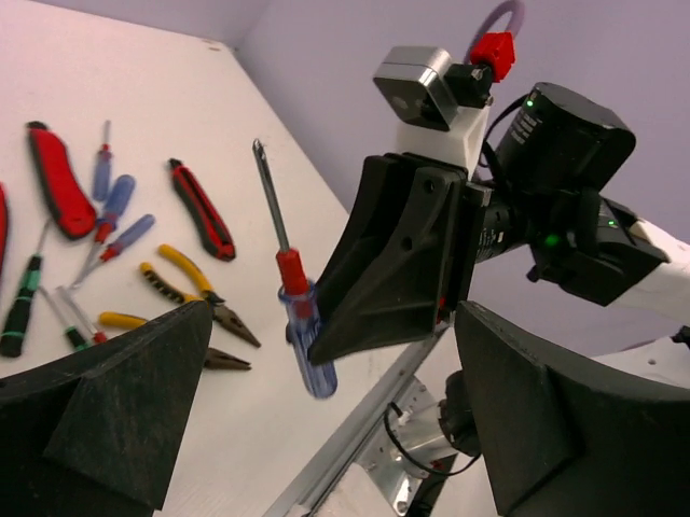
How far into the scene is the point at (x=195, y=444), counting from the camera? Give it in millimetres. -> Looks like 395 mm.
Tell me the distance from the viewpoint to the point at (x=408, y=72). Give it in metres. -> It's roughly 0.211 m from the lens.
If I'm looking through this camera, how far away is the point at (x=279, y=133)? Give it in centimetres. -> About 80.9 cm.
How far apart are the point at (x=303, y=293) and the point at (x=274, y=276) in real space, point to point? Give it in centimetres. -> Approximately 38.5 cm.
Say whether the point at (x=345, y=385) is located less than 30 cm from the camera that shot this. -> No.
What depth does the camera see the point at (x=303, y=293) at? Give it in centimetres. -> The depth is 21.2 cm.
